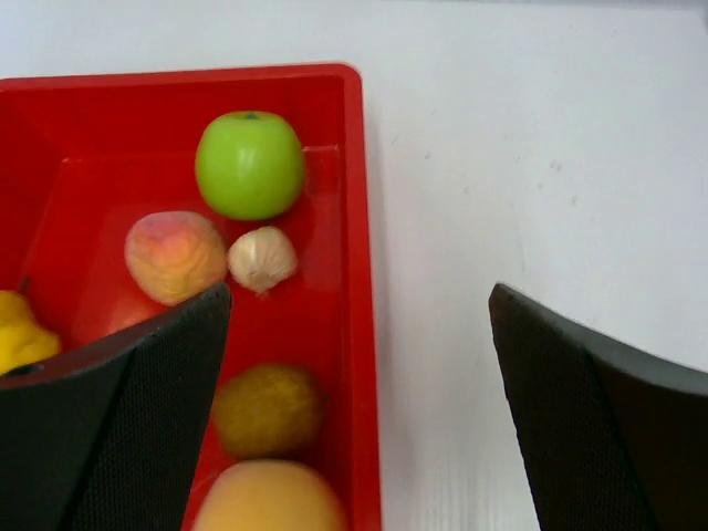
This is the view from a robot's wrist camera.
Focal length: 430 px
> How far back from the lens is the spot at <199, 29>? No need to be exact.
About 0.45m
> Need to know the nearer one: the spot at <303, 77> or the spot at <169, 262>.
The spot at <169, 262>
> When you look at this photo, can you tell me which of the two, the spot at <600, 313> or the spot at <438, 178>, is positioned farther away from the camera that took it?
The spot at <438, 178>
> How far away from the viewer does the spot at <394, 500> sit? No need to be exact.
About 0.25m
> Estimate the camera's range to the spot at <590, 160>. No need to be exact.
About 0.37m
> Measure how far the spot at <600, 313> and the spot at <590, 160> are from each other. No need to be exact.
About 0.14m
